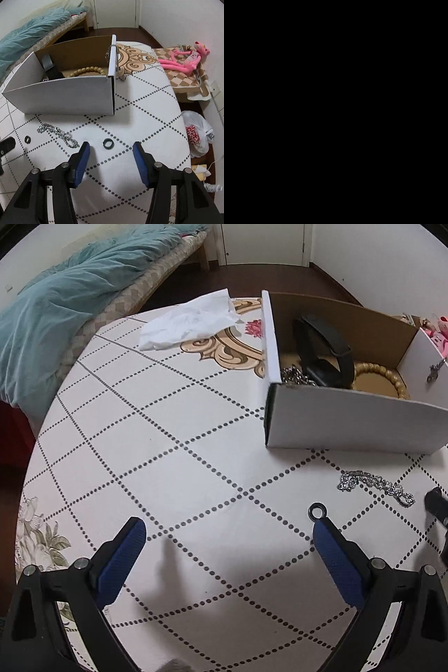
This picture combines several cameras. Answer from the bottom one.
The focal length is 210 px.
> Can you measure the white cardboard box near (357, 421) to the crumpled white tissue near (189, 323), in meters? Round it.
It's about 0.23 meters.
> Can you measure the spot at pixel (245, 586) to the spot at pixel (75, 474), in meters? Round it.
It's about 0.18 meters.
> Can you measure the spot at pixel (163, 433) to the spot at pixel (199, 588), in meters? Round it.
It's about 0.12 meters.
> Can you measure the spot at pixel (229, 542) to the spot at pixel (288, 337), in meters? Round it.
It's about 0.19 meters.
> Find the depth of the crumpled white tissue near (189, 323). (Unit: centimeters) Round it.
23 centimeters, roughly.
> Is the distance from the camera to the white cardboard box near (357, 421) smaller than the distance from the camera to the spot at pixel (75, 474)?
yes
